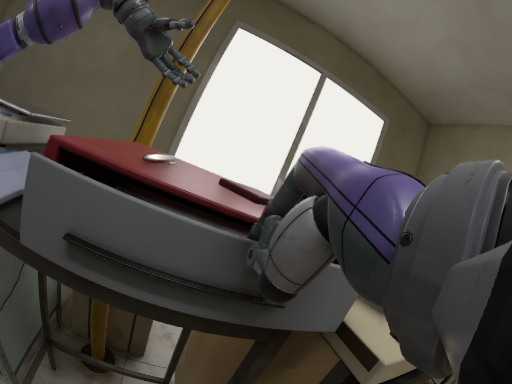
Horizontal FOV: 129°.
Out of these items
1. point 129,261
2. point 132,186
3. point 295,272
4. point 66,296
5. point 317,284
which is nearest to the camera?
point 295,272

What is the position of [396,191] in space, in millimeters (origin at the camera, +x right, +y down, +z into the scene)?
(43, 0, 60)

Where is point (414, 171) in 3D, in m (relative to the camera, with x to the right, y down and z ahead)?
(1.971, -0.255, 2.341)

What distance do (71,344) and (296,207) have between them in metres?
1.349

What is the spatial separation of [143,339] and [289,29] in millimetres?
2478

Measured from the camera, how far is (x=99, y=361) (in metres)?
0.554

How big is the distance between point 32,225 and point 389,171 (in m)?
0.226

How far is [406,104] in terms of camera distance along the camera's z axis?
213.7 centimetres

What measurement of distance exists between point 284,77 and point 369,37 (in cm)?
92.3

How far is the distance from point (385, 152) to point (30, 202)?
2606 millimetres

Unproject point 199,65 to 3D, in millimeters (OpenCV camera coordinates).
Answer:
(-438, -981, 1537)

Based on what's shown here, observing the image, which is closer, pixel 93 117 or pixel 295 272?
pixel 295 272

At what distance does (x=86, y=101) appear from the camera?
4.400 ft

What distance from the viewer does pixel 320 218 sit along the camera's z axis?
8.6 cm

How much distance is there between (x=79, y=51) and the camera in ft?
3.998

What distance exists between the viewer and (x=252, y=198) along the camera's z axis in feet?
0.984

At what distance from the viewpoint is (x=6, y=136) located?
0.953ft

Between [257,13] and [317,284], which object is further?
[257,13]

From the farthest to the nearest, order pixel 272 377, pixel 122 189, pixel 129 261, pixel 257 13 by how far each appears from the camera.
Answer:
pixel 257 13 > pixel 122 189 > pixel 272 377 > pixel 129 261

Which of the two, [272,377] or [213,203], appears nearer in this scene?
[213,203]

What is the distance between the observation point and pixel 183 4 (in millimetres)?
1376

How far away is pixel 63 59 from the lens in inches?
46.63

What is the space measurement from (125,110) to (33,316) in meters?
1.481
